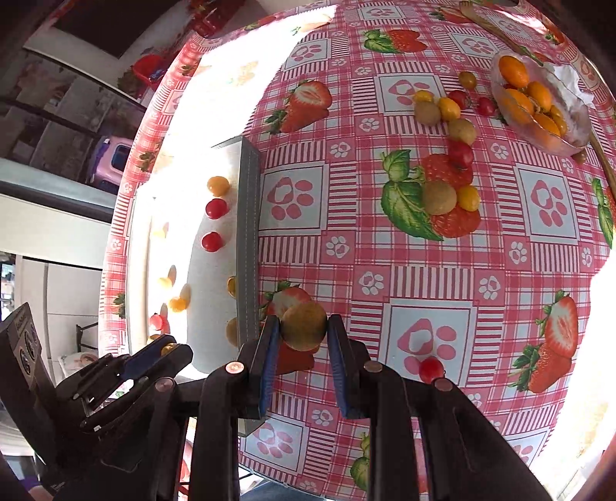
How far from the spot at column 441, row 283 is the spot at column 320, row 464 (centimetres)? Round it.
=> 20
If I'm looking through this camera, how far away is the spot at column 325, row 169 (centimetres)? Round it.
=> 21
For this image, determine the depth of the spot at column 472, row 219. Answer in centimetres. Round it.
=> 15
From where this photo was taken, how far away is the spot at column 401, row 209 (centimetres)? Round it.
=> 18
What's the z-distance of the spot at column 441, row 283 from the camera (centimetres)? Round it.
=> 16
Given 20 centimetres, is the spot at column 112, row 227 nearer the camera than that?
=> no
